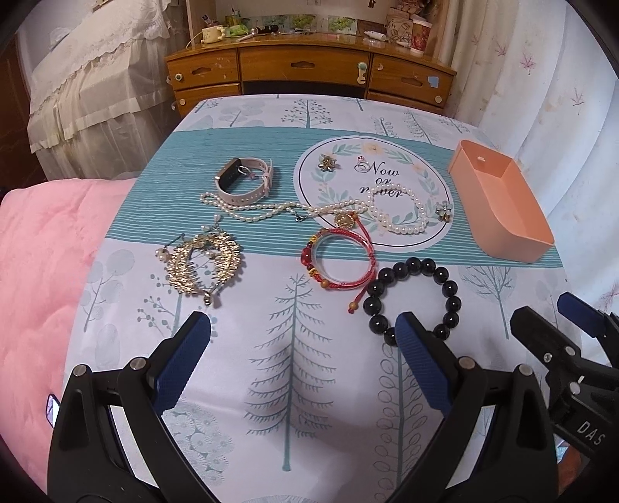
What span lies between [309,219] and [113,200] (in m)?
0.514

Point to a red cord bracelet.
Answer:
(341, 259)

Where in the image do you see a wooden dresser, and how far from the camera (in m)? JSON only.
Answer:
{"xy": [310, 74], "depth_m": 0.741}

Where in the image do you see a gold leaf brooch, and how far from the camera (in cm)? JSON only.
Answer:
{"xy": [205, 263], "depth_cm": 20.9}

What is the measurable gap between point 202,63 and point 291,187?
88.9 cm

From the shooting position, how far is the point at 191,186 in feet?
0.876

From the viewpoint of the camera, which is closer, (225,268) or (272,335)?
(272,335)

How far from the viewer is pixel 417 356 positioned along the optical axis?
8.3cm

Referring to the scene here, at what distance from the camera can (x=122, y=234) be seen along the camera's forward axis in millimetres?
226

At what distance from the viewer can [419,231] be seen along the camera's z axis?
0.761 feet

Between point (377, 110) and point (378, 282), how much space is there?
1.230 feet

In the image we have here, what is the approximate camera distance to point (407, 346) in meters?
0.096

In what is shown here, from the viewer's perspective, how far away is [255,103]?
40.3 cm

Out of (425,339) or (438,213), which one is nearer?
(425,339)

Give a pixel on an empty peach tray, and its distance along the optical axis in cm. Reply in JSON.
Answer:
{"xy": [503, 209], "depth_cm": 26.1}

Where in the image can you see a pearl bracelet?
(399, 211)

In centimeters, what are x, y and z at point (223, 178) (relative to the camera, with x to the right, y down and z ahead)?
(-9.1, -7.4, 25.1)

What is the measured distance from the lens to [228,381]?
152 mm

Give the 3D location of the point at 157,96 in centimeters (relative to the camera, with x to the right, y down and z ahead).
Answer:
(-69.2, -69.6, 80.0)

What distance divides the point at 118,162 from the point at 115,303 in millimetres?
1313

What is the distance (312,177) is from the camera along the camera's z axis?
0.905ft

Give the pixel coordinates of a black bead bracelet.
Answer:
(416,300)

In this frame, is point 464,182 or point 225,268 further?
point 464,182
